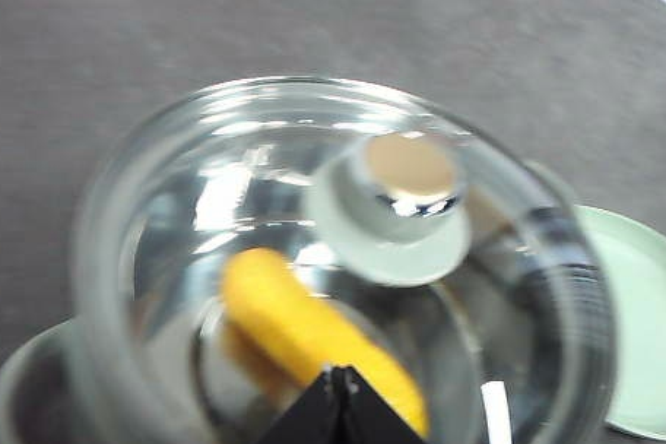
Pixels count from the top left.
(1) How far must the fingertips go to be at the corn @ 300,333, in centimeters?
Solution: 17.9 centimeters away.
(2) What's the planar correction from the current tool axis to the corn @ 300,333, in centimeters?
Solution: It's 1.8 centimeters to the left and 7.2 centimeters down.
